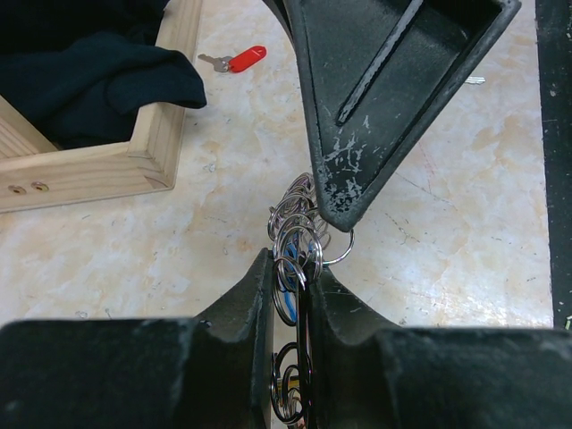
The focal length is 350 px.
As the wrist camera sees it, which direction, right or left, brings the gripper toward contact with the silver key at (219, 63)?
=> Left.
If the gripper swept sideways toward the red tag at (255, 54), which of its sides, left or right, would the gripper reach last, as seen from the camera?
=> Left.
